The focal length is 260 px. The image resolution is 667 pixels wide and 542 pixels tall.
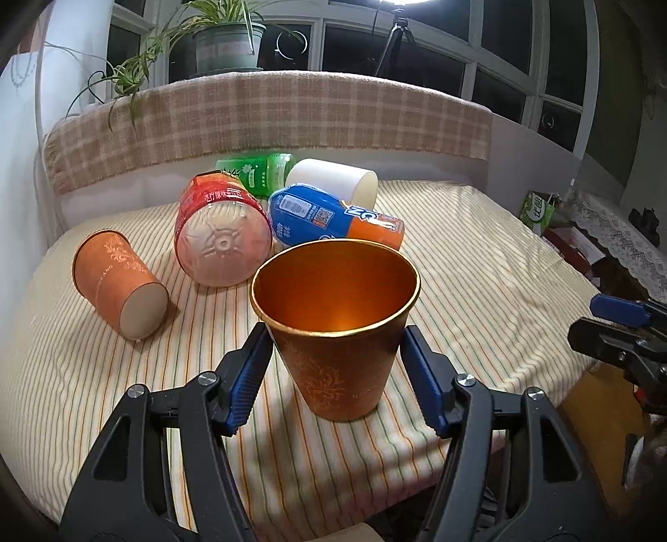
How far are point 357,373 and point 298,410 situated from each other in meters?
0.068

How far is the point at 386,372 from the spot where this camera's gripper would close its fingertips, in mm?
35

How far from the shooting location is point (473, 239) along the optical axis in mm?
311

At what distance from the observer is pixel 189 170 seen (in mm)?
352

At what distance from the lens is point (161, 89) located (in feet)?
0.834

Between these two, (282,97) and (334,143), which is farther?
(334,143)

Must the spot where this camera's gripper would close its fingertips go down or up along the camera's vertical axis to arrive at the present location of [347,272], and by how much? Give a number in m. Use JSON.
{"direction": "up", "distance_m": 0.030}

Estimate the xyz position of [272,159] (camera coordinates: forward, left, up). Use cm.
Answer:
(32.0, 8.3, 14.0)

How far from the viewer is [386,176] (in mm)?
467

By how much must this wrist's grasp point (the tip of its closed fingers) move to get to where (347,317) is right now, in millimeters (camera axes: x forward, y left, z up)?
(20, -8, 3)

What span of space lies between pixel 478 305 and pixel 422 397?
17.3cm

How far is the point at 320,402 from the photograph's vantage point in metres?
0.115

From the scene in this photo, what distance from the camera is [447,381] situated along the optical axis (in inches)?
2.91

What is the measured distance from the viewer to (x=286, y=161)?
32.1 centimetres

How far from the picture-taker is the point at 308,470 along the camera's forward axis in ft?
0.345

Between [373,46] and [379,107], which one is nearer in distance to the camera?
[379,107]

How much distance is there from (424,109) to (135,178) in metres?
0.530

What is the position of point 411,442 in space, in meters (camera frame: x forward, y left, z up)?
(0.118, -0.045, -0.104)

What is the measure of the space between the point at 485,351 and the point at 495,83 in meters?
1.773

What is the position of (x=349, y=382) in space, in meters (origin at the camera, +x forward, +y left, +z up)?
(0.098, -0.006, -0.049)

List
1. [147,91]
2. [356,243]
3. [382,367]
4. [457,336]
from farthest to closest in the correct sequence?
[147,91], [457,336], [356,243], [382,367]

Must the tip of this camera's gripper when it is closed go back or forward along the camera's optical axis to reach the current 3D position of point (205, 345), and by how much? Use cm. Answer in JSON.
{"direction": "forward", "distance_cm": 3.3}

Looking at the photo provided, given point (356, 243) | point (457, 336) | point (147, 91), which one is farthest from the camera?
point (147, 91)

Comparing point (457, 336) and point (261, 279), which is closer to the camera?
point (261, 279)

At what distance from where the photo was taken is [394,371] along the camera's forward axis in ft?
0.532

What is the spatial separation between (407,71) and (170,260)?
4.469 ft

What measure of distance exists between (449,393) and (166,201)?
18.36 inches
